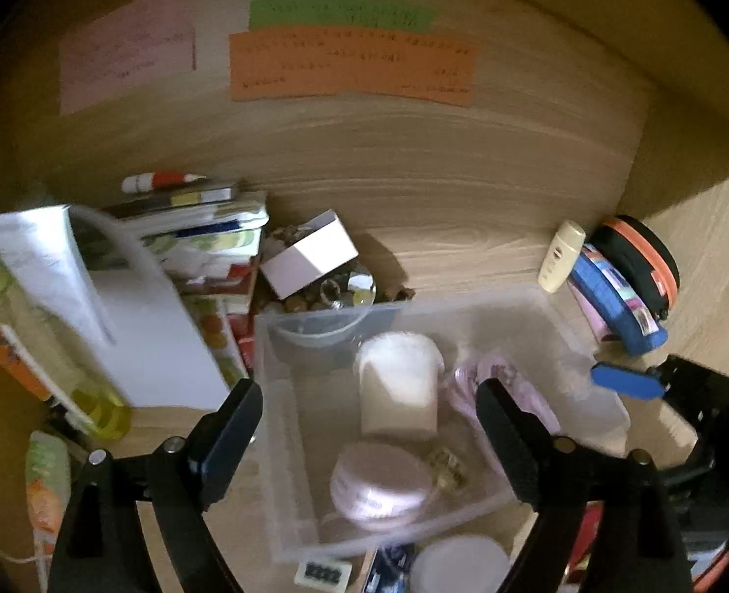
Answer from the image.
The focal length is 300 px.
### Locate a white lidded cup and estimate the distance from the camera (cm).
(399,382), 19.3 centimetres

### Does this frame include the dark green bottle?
nope

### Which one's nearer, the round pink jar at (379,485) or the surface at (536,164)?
the round pink jar at (379,485)

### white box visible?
yep

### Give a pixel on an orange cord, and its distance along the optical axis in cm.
not visible

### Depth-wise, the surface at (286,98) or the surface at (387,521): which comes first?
the surface at (387,521)

